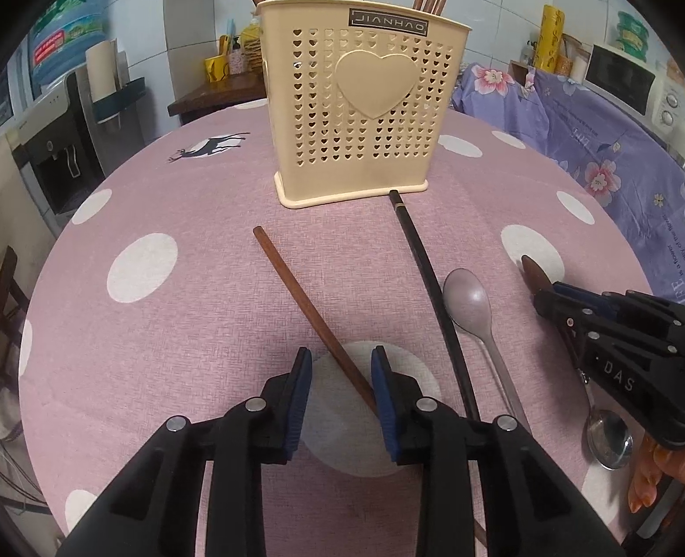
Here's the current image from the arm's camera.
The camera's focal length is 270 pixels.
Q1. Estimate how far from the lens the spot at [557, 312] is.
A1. Maybe 0.127m.

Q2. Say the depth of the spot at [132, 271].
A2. The camera is 0.162m from the spot at [132, 271].

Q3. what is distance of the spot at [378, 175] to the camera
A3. Depth: 0.206m.

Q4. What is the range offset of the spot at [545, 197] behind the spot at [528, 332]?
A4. About 0.115m.

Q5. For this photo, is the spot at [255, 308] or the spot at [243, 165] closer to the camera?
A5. The spot at [255, 308] is in front.

